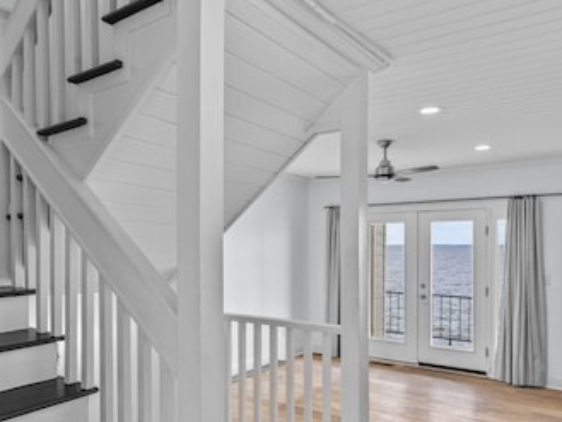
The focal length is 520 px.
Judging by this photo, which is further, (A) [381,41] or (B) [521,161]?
(B) [521,161]

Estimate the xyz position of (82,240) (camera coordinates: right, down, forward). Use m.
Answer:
(-0.76, 0.11, 1.91)

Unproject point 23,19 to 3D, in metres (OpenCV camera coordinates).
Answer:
(-1.17, -0.87, 2.30)

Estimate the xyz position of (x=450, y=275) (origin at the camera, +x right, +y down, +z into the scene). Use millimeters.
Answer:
(2026, 803, 6587)

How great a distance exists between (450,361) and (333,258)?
1.88 metres

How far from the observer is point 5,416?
1582mm

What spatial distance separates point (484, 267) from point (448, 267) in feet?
1.35

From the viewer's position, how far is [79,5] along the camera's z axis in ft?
6.92

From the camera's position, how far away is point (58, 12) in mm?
2168

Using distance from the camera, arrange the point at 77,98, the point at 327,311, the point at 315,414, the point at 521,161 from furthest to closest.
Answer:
the point at 327,311 > the point at 521,161 > the point at 315,414 > the point at 77,98

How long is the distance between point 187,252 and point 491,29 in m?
1.62

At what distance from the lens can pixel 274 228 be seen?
6.81m

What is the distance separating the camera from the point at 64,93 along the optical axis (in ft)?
7.09

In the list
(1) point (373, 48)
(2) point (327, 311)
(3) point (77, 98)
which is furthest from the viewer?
(2) point (327, 311)

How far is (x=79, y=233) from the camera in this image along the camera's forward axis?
1925 mm

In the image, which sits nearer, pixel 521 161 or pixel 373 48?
pixel 373 48

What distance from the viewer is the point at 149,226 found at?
108 inches

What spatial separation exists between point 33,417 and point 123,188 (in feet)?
3.41

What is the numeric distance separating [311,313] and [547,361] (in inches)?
112

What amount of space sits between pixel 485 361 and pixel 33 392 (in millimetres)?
5607

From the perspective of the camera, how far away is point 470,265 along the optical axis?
646 centimetres

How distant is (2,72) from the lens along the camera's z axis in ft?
7.78

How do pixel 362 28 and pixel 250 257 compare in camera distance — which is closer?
pixel 362 28
